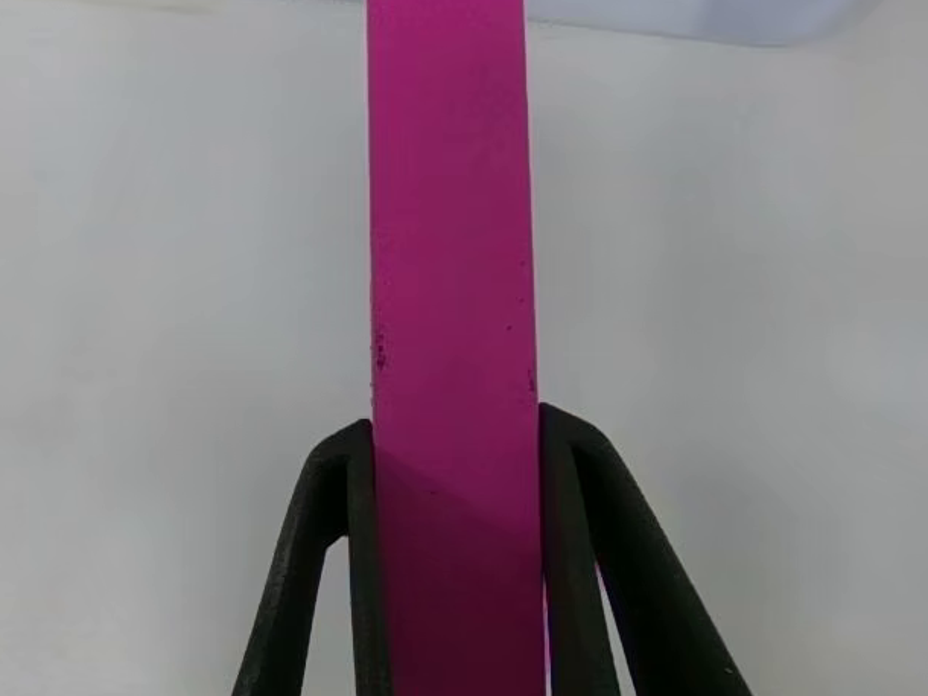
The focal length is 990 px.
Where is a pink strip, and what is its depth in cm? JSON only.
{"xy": [454, 383], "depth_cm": 11.9}
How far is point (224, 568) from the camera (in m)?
0.195
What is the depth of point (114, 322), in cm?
20.1
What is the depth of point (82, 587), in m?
0.194
